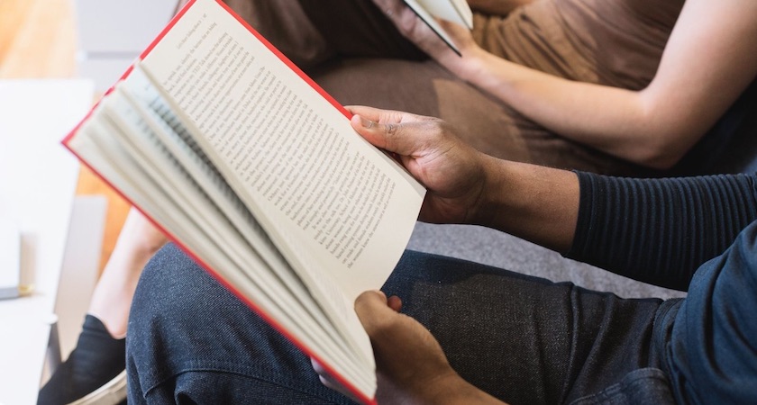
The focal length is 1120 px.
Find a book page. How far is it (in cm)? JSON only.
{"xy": [204, 226], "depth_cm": 60.9}
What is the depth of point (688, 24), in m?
0.880
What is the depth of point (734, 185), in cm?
80.1
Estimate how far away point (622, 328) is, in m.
0.760
